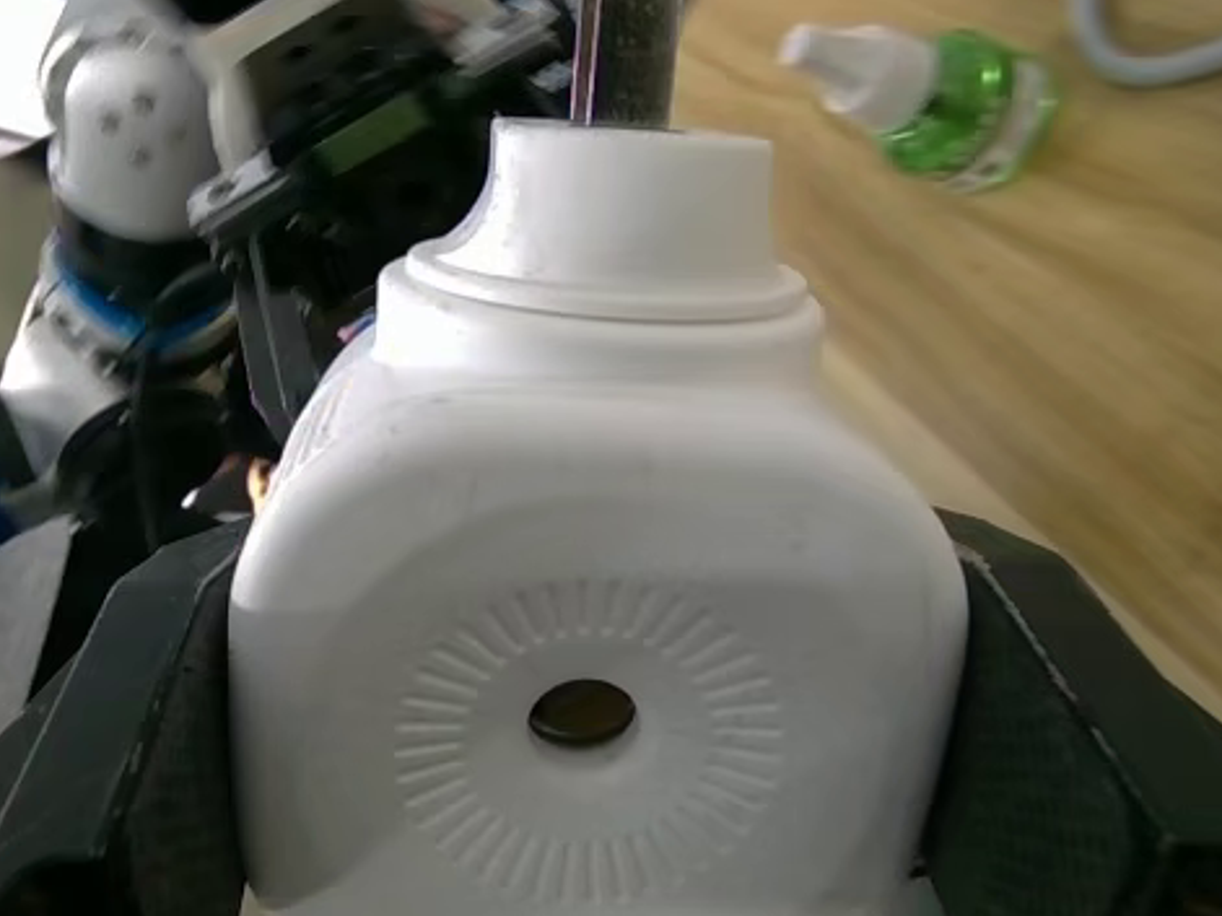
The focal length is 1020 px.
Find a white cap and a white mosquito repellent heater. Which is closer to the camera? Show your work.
White cap: at (862, 71), depth ~ 29.7 cm
White mosquito repellent heater: at (592, 688), depth ~ 8.1 cm
Comparison: 8.1 < 29.7
Answer: white mosquito repellent heater
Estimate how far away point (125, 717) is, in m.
0.07
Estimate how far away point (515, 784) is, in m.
0.08
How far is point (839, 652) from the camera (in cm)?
7.4
